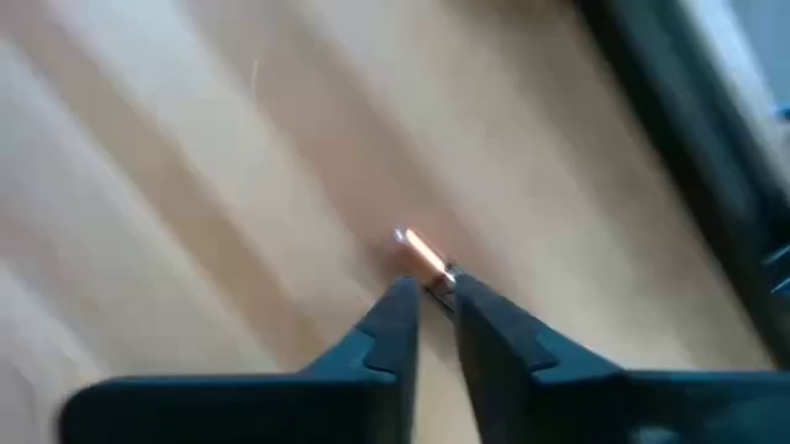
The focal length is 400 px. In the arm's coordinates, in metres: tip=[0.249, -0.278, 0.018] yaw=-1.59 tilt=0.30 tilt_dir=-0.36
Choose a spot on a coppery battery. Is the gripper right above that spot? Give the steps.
Coppery battery: pixel (424, 257)
Where the gripper would land: (428, 274)
Error right in the picture: about -0.002 m
Error up in the picture: about 0.005 m
Picture right, in the arm's axes = (cos(yaw), sin(yaw)) = (cos(-1.59), sin(-1.59)) = (-0.019, -1.000)
Picture up, in the arm's axes = (-sin(yaw), cos(yaw)) = (1.000, -0.019)
Move = error right * picture right + error up * picture up = -0.002 * (-0.019, -1.000) + 0.005 * (1.000, -0.019) = (0.005, 0.002) m
Goal = tip + move = (0.249, -0.278) + (0.005, 0.002) = (0.254, -0.276) m
Distance to move = sqrt(0.005^2 + 0.002^2) = 0.005 m
Lined up (within 0.02 m)? 0.005 < 0.02, so yes
